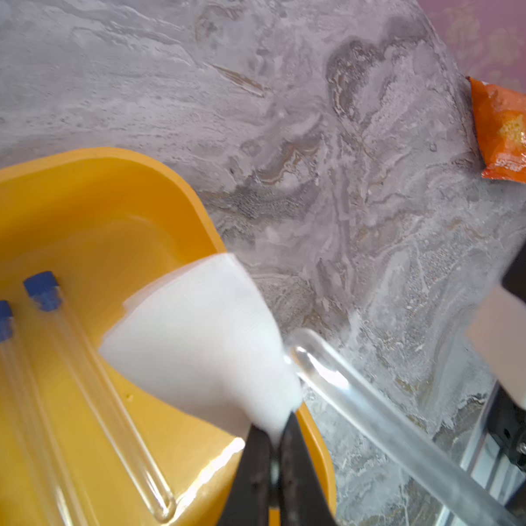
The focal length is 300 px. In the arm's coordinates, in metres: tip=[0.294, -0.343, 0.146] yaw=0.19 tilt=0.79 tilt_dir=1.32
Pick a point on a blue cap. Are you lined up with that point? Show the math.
Blue cap: at (40, 286)
Where the gripper would land, going straight down: (203, 375)
Offset right in the picture ≈ -0.101 m
Offset up in the picture ≈ 0.054 m
Picture right, in the arm's axes = (cos(yaw), sin(yaw)) = (cos(0.19), sin(0.19)) = (0.982, 0.189)
Picture up, in the arm's axes = (-sin(yaw), cos(yaw)) = (-0.189, 0.982)
Move = offset right × picture right + offset up × picture up = -0.101 × (0.982, 0.189) + 0.054 × (-0.189, 0.982) = (-0.109, 0.034) m
Target = tip + move = (0.294, -0.343) + (-0.109, 0.034) = (0.185, -0.309) m
Distance to move = √((-0.109)² + 0.034²) = 0.114 m
Lined up (within 0.02 m)? 0.114 ≥ 0.02, so no
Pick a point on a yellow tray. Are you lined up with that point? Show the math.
Yellow tray: at (96, 216)
Where the gripper would land, going straight down: (203, 375)
Offset right in the picture ≈ -0.078 m
Offset up in the picture ≈ 0.099 m
Picture right, in the arm's axes = (cos(yaw), sin(yaw)) = (cos(0.19), sin(0.19)) = (0.982, 0.189)
Picture up, in the arm's axes = (-sin(yaw), cos(yaw)) = (-0.189, 0.982)
Move = offset right × picture right + offset up × picture up = -0.078 × (0.982, 0.189) + 0.099 × (-0.189, 0.982) = (-0.095, 0.082) m
Target = tip + move = (0.294, -0.343) + (-0.095, 0.082) = (0.199, -0.261) m
Distance to move = √((-0.095)² + 0.082²) = 0.125 m
Lined up (within 0.02 m)? 0.125 ≥ 0.02, so no
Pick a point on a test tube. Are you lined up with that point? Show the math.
Test tube: at (69, 338)
Where the gripper would land, going straight down: (203, 375)
Offset right in the picture ≈ -0.084 m
Offset up in the picture ≈ 0.025 m
Picture right, in the arm's axes = (cos(yaw), sin(yaw)) = (cos(0.19), sin(0.19)) = (0.982, 0.189)
Picture up, in the arm's axes = (-sin(yaw), cos(yaw)) = (-0.189, 0.982)
Move = offset right × picture right + offset up × picture up = -0.084 × (0.982, 0.189) + 0.025 × (-0.189, 0.982) = (-0.087, 0.009) m
Target = tip + move = (0.294, -0.343) + (-0.087, 0.009) = (0.207, -0.334) m
Distance to move = √((-0.087)² + 0.009²) = 0.087 m
Lined up (within 0.02 m)? 0.087 ≥ 0.02, so no
